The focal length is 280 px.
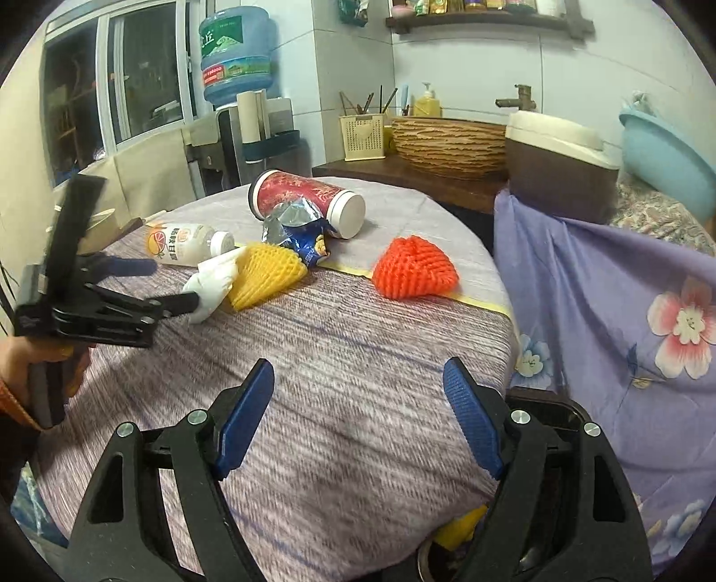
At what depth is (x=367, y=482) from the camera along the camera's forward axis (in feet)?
0.434

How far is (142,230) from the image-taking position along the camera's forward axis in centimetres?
50.1

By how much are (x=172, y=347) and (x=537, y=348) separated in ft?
2.036

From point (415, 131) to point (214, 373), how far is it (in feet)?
2.008

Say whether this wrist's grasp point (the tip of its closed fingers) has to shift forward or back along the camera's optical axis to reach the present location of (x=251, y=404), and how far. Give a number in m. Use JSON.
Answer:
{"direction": "back", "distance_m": 0.041}

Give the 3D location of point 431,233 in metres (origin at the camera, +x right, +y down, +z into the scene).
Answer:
(0.100, -0.078, 0.365)

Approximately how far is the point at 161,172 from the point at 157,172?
20 millimetres

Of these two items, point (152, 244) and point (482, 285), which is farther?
point (152, 244)

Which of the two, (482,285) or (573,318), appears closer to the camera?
(482,285)

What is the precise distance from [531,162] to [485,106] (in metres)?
0.548

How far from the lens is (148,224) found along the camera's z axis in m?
0.529

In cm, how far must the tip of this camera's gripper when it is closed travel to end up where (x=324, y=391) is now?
7.2

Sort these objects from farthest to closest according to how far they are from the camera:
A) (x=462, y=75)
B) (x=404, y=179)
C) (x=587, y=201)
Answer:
(x=462, y=75), (x=404, y=179), (x=587, y=201)

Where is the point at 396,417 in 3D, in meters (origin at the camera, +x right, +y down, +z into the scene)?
(0.025, 0.084, 0.166)

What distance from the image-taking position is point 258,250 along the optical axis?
0.989ft

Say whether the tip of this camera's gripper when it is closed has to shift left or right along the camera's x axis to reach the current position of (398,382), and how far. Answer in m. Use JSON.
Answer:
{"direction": "right", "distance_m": 0.027}

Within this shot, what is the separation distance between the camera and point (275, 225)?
1.098 ft

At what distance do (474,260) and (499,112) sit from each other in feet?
2.519

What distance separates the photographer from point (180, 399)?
0.175 m

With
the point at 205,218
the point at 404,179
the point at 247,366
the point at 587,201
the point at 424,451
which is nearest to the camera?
the point at 424,451

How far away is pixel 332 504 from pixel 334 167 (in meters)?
0.810

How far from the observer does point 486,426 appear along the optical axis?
7.2 cm

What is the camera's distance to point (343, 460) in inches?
5.69

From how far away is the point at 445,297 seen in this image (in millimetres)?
260

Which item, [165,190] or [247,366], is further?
[165,190]

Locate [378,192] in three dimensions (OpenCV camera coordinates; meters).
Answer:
(0.037, -0.185, 0.503)

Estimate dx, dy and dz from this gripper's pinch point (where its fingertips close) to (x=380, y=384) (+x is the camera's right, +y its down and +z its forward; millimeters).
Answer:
(14, 31, 59)
